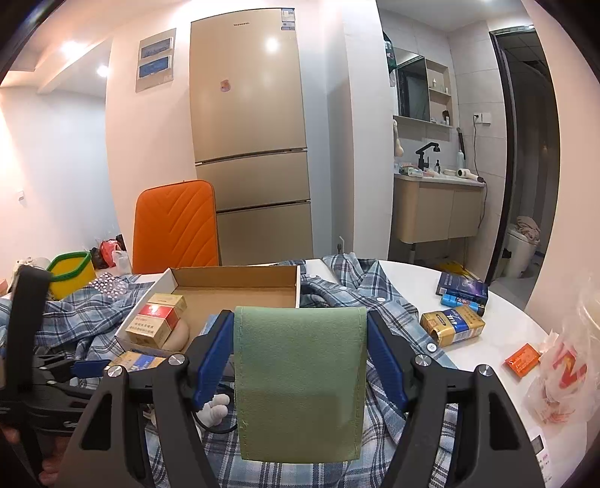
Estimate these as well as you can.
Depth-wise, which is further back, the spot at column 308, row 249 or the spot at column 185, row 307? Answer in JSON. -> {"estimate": "spot at column 308, row 249"}
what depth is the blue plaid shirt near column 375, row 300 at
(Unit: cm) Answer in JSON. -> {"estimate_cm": 29.9}
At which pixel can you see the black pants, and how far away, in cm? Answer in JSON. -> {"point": null, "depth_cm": null}
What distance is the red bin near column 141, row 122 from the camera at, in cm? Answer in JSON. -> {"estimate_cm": null}
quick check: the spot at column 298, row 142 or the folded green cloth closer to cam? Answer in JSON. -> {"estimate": "folded green cloth"}
